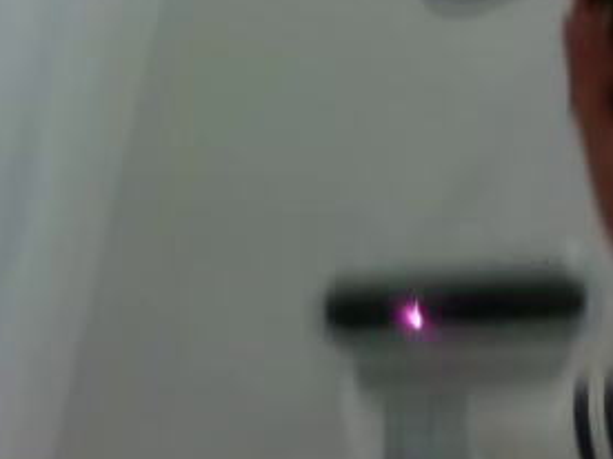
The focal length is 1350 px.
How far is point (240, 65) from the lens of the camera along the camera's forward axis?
1487 millimetres

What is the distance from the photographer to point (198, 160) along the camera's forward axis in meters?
1.483

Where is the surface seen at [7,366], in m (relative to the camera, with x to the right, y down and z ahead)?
(-0.279, 0.130, 1.254)

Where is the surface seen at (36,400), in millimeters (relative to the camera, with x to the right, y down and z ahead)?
(-276, 176, 1379)

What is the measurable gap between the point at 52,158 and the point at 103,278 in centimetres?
26.9

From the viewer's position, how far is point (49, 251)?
1.302 m

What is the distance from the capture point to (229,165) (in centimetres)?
148.3

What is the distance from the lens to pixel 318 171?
148.5 centimetres

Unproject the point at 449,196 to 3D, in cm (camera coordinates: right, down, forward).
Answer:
(15.4, -3.7, 148.7)

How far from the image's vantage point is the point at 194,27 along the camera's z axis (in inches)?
58.58

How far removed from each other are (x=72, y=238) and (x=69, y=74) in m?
0.202

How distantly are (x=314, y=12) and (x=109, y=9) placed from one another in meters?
0.279

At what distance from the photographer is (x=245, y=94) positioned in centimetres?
148.6

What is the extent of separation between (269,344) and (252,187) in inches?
6.81

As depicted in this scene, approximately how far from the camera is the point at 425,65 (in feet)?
4.892

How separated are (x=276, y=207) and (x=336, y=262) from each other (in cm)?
8.9

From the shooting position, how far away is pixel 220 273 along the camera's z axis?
4.851ft
